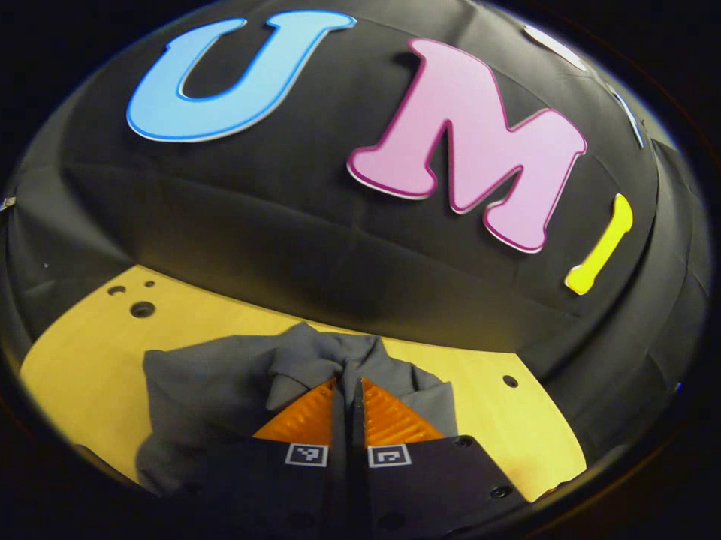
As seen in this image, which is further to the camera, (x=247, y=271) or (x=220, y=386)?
(x=247, y=271)

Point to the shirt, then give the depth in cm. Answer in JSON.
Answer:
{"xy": [201, 391], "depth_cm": 21.6}

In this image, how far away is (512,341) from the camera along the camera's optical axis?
482 millimetres

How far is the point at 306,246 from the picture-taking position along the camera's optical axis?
1.113 feet

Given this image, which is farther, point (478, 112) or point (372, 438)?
point (478, 112)

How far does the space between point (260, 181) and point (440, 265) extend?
0.957 feet

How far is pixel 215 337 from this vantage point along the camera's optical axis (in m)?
0.35

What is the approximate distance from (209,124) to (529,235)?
19.64 inches

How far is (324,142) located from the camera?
25.1cm

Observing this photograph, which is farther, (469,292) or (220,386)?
(469,292)

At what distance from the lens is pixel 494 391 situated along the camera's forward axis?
0.38 m

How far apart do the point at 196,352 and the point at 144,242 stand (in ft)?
0.90

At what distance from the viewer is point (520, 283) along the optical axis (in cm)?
36.2

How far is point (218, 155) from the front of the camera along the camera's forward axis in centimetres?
24.3

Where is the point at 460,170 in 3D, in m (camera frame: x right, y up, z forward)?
(0.131, 0.147, 0.270)

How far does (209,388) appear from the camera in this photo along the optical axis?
0.743 feet

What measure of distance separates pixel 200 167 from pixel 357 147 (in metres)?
0.22

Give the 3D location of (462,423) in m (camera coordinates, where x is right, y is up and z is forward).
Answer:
(0.169, -0.279, 0.288)
